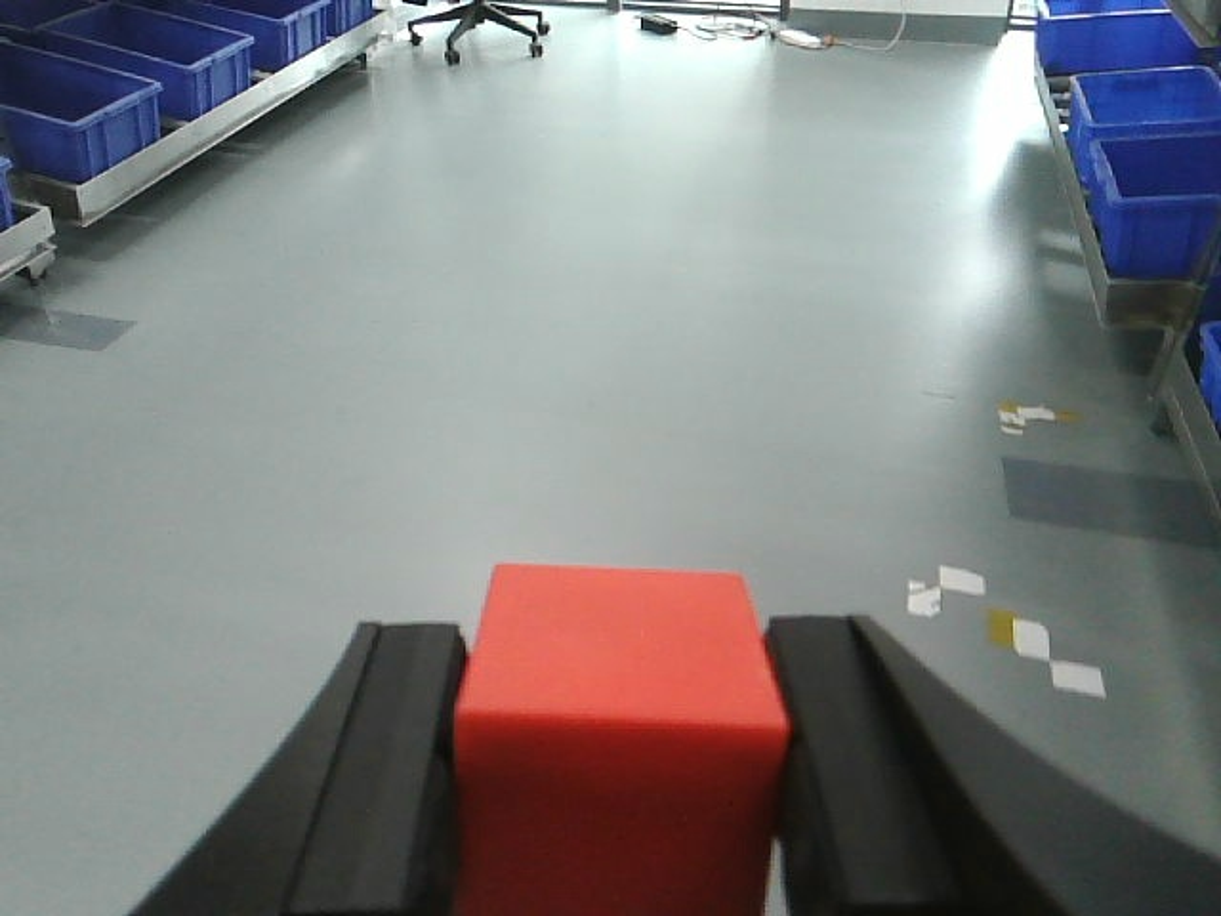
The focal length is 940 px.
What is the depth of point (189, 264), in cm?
735.0
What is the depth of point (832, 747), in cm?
9.0
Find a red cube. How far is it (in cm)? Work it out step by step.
Position in the image: (620, 739)
Endpoints: (456, 740), (786, 740)
Size in the image = 786 − 456 = 330 px
True size ≈ 3.2 cm
Distance = focal length × true size / size in the image = 940 × 3.2 / 330 = 9.1 cm
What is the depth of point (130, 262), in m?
7.325
